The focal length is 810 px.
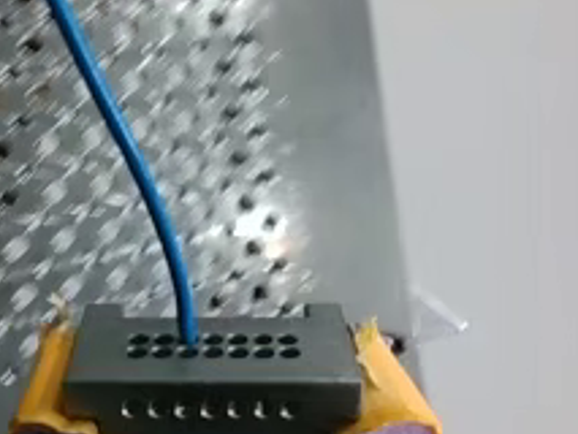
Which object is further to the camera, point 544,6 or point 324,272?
point 544,6

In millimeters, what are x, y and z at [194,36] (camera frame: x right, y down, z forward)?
(-41, -77, 350)

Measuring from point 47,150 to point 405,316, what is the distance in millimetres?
178

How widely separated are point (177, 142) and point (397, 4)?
134 mm

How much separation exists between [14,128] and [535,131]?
10.28 inches

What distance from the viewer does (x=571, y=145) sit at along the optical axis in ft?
1.46

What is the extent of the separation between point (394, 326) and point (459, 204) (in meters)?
0.08

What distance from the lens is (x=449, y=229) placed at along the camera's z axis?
0.43 m

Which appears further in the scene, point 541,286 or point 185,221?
point 541,286

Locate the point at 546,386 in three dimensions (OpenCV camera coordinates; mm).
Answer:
(136, 90, 451)

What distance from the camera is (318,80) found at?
0.37 meters

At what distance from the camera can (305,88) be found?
36.8cm

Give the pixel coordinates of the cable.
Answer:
(104, 104)

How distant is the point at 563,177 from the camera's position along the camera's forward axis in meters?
0.44

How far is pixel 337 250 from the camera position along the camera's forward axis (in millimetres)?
373

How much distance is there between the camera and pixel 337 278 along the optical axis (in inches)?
14.71

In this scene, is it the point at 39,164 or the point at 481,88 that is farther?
the point at 481,88

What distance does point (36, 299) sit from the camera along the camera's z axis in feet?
1.08
